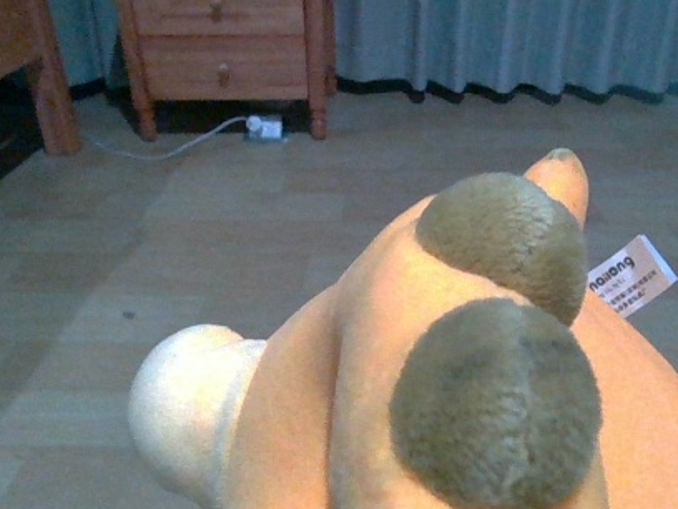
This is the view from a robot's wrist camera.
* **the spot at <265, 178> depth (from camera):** 55 inches
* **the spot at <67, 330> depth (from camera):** 39 inches
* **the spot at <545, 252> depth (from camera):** 3 inches
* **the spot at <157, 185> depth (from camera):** 55 inches
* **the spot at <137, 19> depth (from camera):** 60 inches
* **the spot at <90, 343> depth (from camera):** 38 inches
